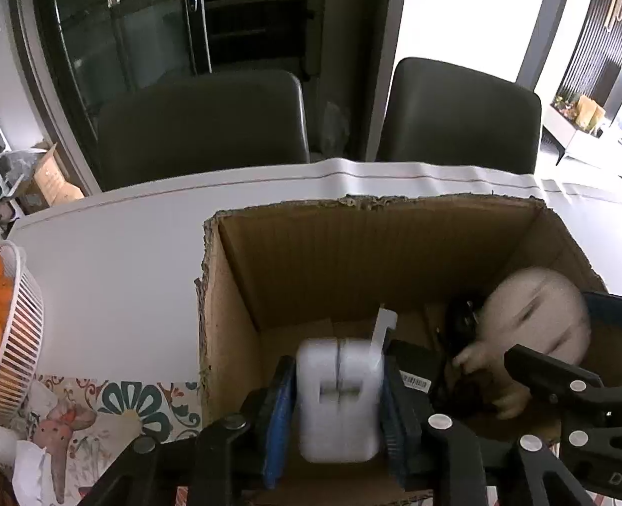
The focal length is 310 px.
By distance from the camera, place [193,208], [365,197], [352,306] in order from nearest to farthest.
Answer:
[365,197]
[352,306]
[193,208]

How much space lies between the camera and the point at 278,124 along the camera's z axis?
433 millimetres

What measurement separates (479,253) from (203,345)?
0.689 feet

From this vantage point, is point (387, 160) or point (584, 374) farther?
point (387, 160)

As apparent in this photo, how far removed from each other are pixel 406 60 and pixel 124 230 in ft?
1.89

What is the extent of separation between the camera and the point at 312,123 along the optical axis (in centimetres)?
149.5

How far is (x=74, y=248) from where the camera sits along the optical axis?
352mm

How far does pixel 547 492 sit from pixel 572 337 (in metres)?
0.12

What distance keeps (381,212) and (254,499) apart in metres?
0.16

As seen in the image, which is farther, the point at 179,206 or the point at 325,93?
the point at 325,93

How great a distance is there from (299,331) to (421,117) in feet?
1.68

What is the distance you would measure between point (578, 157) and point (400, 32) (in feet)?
6.60

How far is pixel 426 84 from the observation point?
1.711ft

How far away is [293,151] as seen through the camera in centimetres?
45.6

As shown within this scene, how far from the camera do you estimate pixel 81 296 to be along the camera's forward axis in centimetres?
30.4

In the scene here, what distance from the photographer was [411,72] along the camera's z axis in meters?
0.51

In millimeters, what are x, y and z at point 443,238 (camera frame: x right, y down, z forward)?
(91, -12, 198)

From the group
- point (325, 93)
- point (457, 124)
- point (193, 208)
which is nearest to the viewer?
point (193, 208)

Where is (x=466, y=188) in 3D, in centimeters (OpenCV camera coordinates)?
(22.9, -10.3, 41.3)

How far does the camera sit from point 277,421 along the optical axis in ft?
0.25

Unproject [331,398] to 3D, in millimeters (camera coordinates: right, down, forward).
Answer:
(6, 46, 90)

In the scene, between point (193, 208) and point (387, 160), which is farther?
point (387, 160)

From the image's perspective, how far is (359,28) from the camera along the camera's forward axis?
106.7 centimetres
